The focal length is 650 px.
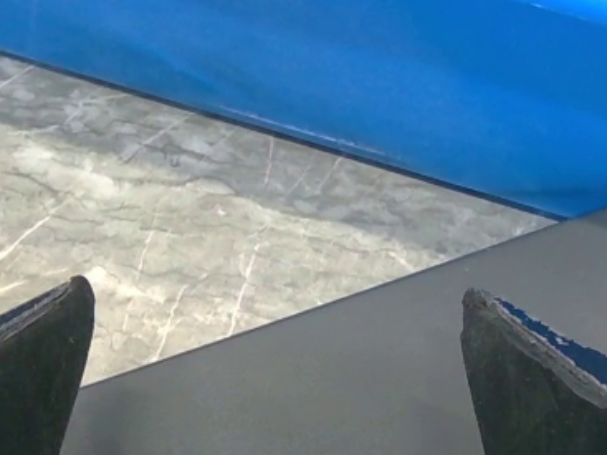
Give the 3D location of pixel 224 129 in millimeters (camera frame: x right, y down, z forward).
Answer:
(-37, -45, 300)

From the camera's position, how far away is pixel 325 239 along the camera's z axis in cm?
27.2

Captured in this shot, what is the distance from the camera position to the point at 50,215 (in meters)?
0.263

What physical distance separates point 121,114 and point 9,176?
5.7cm

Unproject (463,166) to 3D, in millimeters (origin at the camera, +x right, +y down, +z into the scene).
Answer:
(68, -26, 276)

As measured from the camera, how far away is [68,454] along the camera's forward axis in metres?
0.169

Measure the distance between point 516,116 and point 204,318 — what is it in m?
0.139

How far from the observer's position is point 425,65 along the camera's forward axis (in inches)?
9.08

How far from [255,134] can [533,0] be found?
14.8 centimetres

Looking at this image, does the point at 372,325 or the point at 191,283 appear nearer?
the point at 372,325

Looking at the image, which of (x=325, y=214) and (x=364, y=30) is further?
(x=325, y=214)

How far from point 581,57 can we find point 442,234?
0.324 ft

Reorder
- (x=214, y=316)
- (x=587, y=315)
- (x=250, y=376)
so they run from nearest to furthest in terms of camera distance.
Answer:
(x=250, y=376), (x=587, y=315), (x=214, y=316)

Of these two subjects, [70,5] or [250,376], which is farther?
[70,5]

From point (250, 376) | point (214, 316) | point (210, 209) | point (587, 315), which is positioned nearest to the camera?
point (250, 376)

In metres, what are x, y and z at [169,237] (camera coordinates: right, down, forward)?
(-0.054, 0.004, 0.264)

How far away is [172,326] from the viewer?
242 millimetres

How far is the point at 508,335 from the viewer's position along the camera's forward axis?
0.383 ft

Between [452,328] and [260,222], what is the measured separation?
0.100 meters

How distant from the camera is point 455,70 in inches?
9.00

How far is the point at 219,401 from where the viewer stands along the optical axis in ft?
0.597

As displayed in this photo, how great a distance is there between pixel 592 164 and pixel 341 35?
0.362 ft

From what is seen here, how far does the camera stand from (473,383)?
0.460 feet
